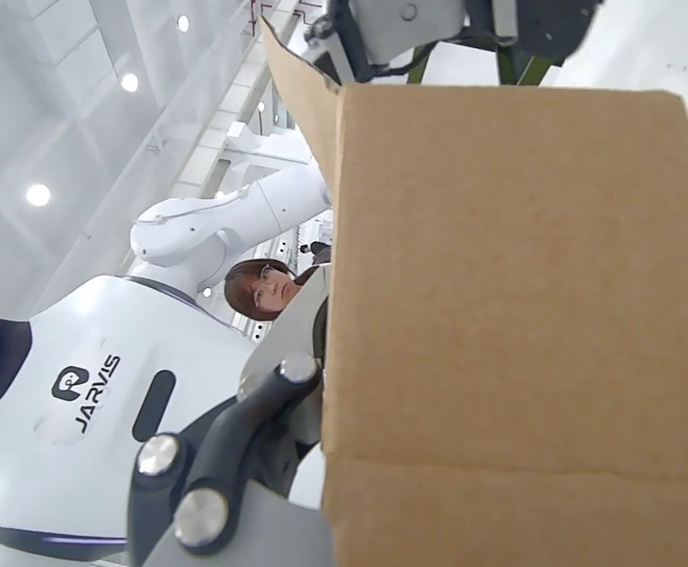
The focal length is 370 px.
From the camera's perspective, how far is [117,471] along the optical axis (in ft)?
1.129

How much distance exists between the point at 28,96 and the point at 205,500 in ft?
17.373

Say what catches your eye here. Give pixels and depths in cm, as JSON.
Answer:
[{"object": "broad carton", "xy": [537, 334], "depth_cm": 6.0}]

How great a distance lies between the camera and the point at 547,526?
0.050 meters

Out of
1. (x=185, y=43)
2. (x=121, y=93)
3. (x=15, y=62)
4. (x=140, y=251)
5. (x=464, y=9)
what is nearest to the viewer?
(x=464, y=9)

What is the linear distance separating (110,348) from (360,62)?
353 millimetres

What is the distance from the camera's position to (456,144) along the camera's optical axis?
74 millimetres

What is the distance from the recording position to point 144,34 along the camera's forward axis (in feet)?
14.250

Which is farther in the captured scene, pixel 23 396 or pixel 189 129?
pixel 189 129

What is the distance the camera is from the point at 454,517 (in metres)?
0.052

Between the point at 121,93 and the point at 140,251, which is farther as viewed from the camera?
the point at 121,93

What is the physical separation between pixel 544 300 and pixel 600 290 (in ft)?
0.034

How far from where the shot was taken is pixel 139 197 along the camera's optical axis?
15.856ft

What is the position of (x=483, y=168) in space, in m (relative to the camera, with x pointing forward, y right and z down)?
(0.072, 0.028, -0.023)

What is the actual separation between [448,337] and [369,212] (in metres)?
0.028

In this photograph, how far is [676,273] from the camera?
6.0 cm

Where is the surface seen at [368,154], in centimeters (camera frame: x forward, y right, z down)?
(7.5, 0.5, -2.7)

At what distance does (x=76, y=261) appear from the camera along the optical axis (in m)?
4.185
